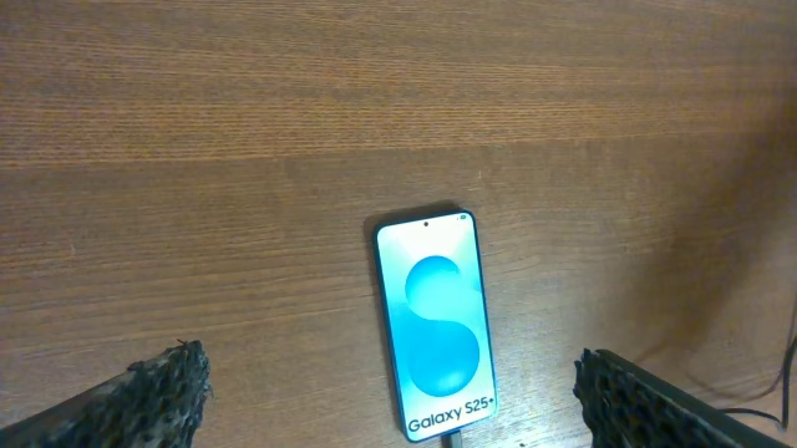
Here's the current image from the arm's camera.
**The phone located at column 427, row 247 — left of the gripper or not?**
No.

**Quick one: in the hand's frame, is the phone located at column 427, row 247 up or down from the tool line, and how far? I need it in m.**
0.067 m down.

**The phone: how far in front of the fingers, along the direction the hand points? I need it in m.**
0.177 m.

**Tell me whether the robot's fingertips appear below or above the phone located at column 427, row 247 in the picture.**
Below.

